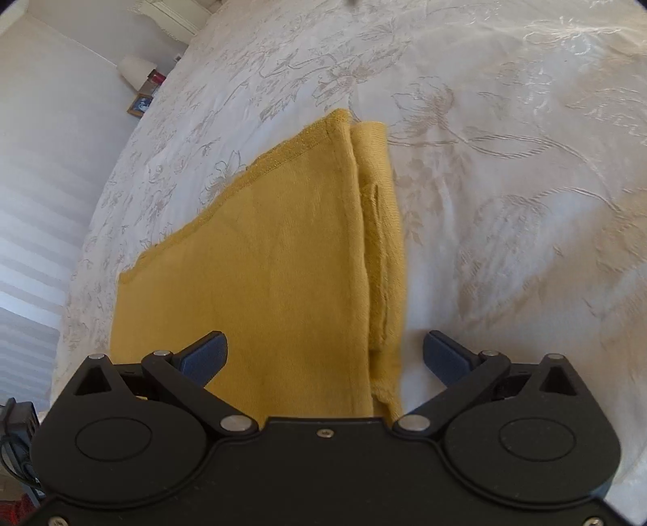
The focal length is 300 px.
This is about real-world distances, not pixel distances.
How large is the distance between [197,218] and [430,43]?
10.55 inches

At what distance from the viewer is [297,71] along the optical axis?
0.287 meters

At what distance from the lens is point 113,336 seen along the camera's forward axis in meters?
0.369

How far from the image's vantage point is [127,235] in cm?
47.7

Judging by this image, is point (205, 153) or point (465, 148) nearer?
point (465, 148)

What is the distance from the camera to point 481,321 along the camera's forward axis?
0.114 metres

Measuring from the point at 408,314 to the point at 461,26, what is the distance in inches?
8.85

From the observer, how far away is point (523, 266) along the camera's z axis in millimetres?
107

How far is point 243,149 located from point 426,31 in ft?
0.683

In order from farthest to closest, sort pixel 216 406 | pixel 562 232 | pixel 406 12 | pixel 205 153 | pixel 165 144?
pixel 165 144 > pixel 205 153 > pixel 406 12 > pixel 562 232 > pixel 216 406

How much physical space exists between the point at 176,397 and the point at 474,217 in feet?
0.450

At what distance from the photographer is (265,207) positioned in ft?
0.691

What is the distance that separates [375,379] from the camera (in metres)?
0.128

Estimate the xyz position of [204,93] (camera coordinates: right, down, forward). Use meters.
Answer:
(-0.269, -0.378, 0.545)

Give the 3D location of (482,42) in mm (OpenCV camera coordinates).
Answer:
(109, -157, 147)

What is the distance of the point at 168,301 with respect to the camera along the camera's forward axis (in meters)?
0.272

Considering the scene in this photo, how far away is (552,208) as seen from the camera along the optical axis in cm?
10.3

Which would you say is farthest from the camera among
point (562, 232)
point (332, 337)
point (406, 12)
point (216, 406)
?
point (406, 12)

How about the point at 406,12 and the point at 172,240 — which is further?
the point at 172,240

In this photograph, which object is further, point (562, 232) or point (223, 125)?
point (223, 125)

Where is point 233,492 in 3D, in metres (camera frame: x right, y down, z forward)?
(-0.016, 0.038, 0.038)

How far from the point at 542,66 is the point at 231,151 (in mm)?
293

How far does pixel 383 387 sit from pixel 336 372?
0.084ft
